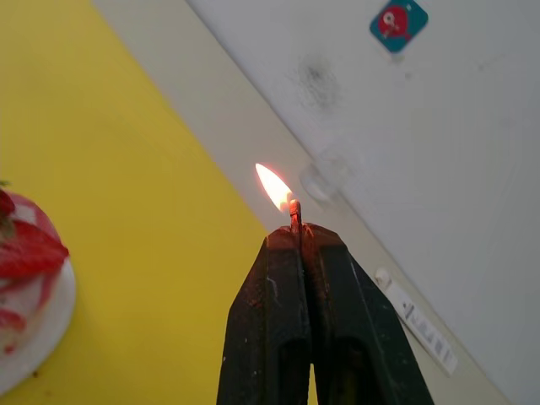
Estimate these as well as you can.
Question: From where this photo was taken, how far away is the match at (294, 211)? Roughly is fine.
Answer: About 10 centimetres.

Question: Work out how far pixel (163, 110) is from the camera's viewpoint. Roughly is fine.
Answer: 40 centimetres from the camera.

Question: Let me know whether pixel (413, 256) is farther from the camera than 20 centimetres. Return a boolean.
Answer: true

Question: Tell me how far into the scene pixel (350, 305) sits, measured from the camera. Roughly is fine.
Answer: About 6 centimetres from the camera.

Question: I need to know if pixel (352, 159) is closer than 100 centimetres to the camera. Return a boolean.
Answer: true

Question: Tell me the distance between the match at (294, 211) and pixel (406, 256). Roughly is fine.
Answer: Approximately 58 centimetres.

